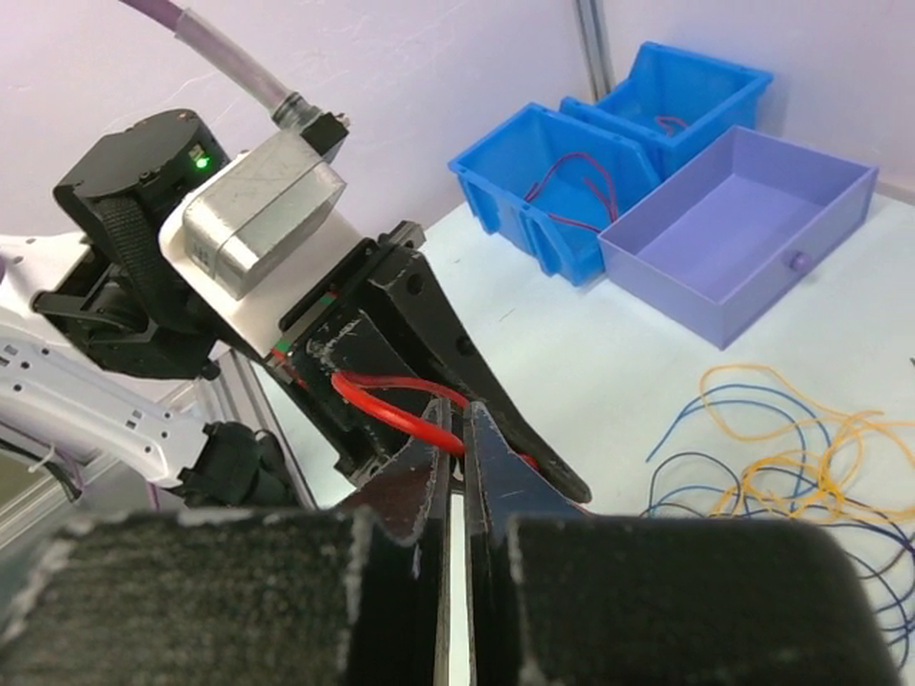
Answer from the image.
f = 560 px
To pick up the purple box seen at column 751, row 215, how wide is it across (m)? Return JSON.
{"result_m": 0.235}
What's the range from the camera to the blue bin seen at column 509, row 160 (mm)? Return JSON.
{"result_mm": 775}
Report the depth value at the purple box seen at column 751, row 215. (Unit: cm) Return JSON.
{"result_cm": 64.6}
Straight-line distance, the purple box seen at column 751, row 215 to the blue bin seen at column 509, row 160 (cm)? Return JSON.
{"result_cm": 31.8}
